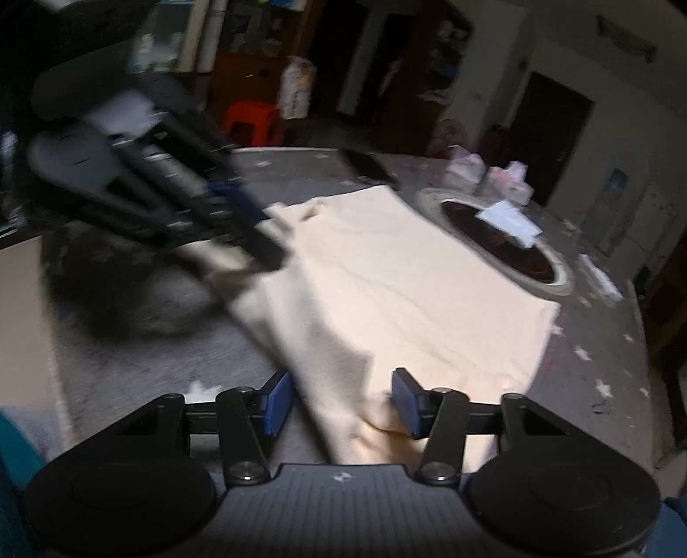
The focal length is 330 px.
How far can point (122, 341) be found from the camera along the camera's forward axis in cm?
15.6

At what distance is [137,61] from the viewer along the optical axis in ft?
3.563

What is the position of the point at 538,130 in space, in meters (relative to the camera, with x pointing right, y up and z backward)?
(2.796, 2.185, -3.738)

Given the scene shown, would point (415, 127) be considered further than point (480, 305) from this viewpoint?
Yes

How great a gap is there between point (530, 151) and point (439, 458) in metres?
5.055

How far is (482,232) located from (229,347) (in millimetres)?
440

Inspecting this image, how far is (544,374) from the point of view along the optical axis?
0.804ft

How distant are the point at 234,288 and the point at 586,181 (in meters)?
4.981

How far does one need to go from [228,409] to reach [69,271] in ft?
0.666

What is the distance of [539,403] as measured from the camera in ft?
0.703

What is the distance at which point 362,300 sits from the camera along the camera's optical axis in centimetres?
23.1

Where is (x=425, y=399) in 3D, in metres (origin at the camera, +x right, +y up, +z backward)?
(0.026, -0.038, -0.096)

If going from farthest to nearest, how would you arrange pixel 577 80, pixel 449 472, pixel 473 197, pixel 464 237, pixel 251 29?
1. pixel 577 80
2. pixel 251 29
3. pixel 473 197
4. pixel 464 237
5. pixel 449 472

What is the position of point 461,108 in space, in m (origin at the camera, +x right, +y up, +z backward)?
(1.544, 2.264, -3.674)

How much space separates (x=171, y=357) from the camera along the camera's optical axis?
16.2 centimetres

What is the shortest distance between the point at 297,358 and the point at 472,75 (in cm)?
456.2

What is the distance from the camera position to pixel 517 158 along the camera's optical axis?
4.052m

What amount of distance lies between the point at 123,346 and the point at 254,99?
7.458ft

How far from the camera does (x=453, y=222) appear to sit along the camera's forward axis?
479 millimetres

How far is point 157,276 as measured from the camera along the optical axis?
20.7cm

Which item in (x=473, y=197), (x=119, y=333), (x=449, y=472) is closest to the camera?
(x=449, y=472)

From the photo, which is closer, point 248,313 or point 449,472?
point 449,472
